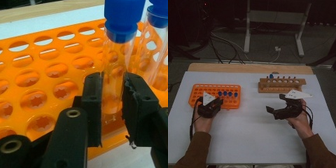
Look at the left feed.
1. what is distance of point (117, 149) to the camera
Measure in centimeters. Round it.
14 centimeters
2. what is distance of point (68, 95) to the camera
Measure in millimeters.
123 millimeters
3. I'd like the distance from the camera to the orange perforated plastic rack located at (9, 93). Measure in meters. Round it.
0.12 meters
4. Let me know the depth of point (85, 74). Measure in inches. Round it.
5 inches
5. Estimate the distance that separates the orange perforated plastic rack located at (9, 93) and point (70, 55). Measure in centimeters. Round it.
6 centimeters
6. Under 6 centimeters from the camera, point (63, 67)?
no
